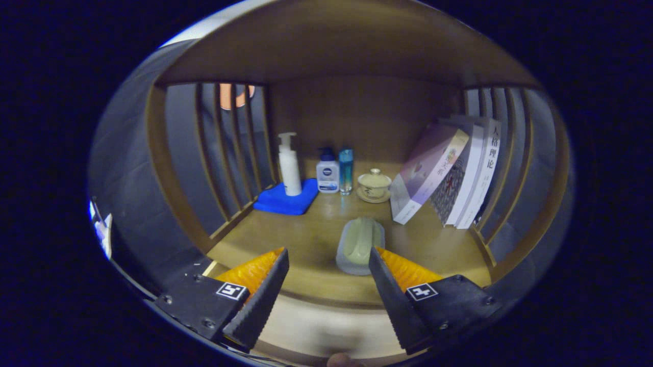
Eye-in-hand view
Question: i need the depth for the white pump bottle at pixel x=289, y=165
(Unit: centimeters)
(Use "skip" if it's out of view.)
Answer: 39.2

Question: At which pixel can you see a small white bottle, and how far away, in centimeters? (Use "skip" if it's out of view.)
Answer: x=327, y=173, 42.5 cm

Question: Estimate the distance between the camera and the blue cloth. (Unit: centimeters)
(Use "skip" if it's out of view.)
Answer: 38.1

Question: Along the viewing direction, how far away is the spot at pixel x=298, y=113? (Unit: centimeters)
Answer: 39.2

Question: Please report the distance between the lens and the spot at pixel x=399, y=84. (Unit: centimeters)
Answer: 29.5

